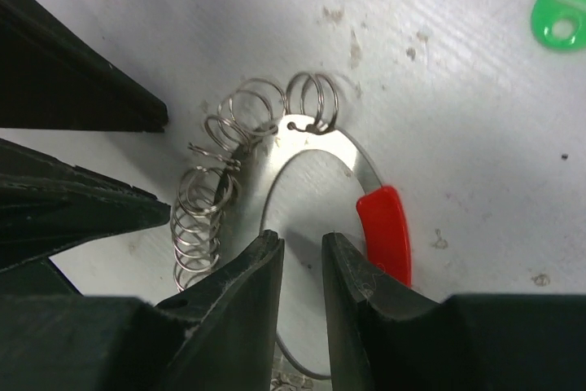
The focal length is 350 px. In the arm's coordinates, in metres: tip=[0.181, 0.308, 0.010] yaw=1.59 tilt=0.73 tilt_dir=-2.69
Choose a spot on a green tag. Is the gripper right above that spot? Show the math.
Green tag: pixel (576, 16)
Going straight down, the gripper lands at: (306, 233)
Error right in the picture: about 0.089 m
Error up in the picture: about 0.080 m
Picture right, in the arm's axes = (cos(yaw), sin(yaw)) = (cos(1.59), sin(1.59)) = (-0.019, 1.000)
Picture up, in the arm's axes = (-sin(yaw), cos(yaw)) = (-1.000, -0.019)
Move = error right * picture right + error up * picture up = 0.089 * (-0.019, 1.000) + 0.080 * (-1.000, -0.019) = (-0.082, 0.087) m
Target = tip + move = (0.181, 0.308) + (-0.082, 0.087) = (0.099, 0.395) m
Distance to move = sqrt((-0.082)^2 + 0.087^2) = 0.120 m
Lined up (within 0.02 m)? 0.120 >= 0.02, so no
